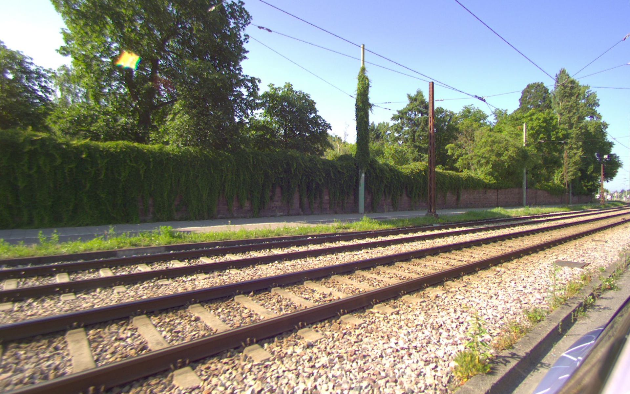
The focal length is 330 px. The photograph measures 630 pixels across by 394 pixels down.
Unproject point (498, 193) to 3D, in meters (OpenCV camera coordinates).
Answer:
(21.19, 0.06, 36.77)

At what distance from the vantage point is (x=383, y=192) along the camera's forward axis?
891 inches

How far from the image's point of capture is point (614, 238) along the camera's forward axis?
11376 millimetres

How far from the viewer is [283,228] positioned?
37.0 feet

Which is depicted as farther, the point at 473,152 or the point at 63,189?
the point at 473,152

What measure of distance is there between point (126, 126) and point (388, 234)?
42.5 ft

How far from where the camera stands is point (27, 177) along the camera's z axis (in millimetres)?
10246

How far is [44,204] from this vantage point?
10498 millimetres

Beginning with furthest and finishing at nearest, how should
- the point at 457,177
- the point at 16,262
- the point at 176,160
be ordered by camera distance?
the point at 457,177 > the point at 176,160 > the point at 16,262

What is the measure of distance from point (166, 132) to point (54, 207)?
4637 mm

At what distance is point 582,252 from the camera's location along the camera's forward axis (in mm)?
8464

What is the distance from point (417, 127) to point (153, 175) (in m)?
54.7

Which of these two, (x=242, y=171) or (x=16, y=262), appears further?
(x=242, y=171)

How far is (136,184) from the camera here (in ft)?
40.5

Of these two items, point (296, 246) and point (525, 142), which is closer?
point (296, 246)

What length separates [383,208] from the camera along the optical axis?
22.7 meters

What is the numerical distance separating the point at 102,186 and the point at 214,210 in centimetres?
439

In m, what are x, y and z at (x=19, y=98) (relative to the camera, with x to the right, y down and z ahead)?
(-14.67, -4.60, 16.42)

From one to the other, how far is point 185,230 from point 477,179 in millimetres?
29513

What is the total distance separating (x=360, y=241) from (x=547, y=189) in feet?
173

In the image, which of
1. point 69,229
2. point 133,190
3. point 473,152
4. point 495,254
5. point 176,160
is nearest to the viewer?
point 495,254

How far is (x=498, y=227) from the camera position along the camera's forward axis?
14.9 meters

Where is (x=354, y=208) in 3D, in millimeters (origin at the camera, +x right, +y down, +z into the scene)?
(2787, 927, 20740)
